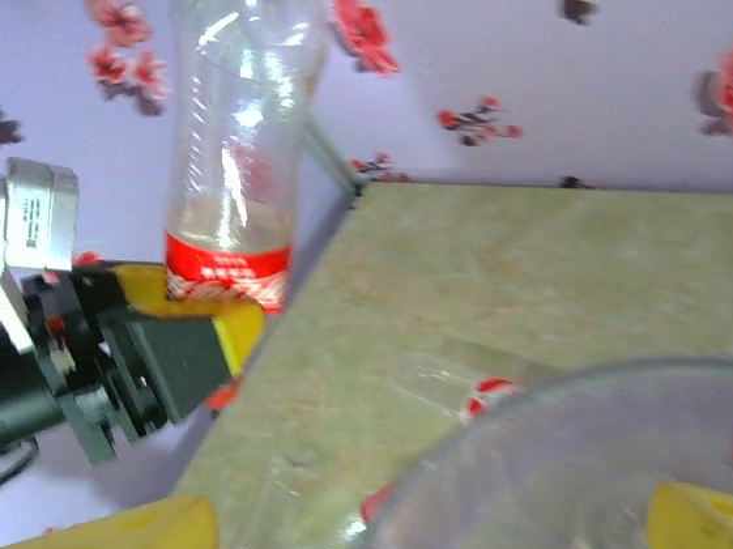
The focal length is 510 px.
Query: What's the straight-line gap from fingertip to the bottle seen at (x=248, y=55)? Use a full sentence.
Result: The Euclidean distance from the gripper fingertips to the bottle seen at (x=248, y=55) is 20.6 centimetres.
